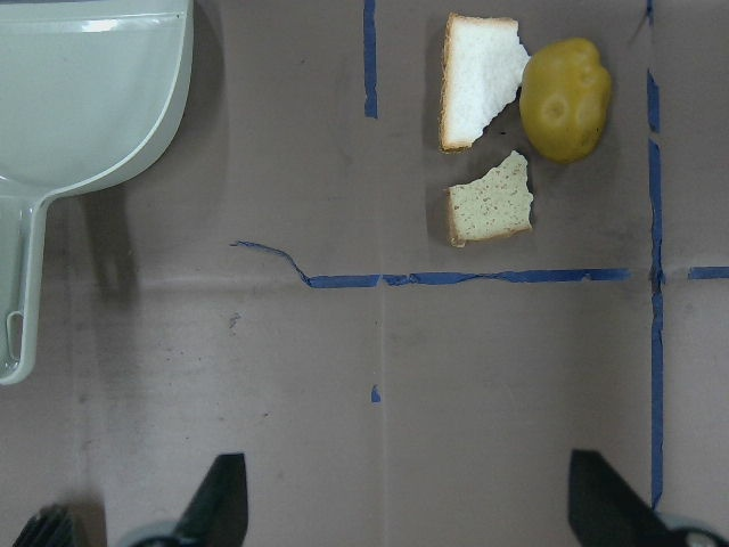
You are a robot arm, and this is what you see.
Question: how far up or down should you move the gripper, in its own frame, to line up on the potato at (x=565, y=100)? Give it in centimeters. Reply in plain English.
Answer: You'd move 16 cm up.

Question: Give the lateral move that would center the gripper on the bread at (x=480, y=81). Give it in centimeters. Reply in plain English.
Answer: Something like 8 cm to the right.

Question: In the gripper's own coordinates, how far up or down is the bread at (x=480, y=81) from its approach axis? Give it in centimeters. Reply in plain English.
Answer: Shift 18 cm up.

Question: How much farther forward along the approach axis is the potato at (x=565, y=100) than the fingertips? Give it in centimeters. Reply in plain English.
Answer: 25 cm in the pointing direction.

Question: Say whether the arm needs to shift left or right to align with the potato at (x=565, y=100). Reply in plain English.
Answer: From what I can see, right.

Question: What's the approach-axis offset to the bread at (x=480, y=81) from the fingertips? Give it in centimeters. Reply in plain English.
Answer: The bread at (x=480, y=81) is 28 cm ahead.

